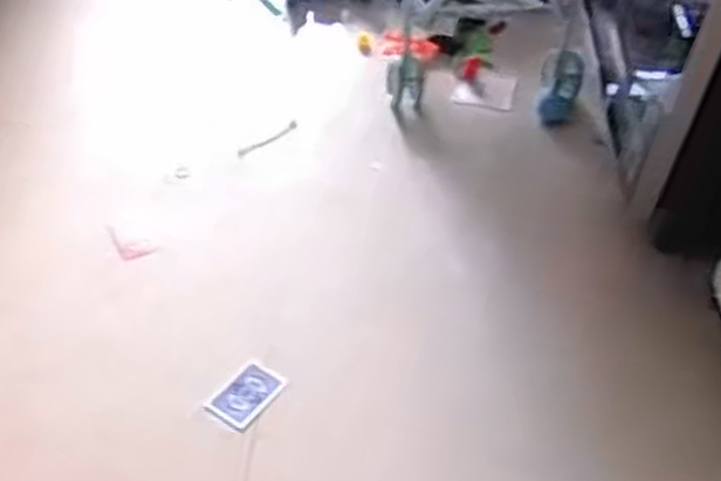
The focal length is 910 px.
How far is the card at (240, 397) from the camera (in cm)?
106.9
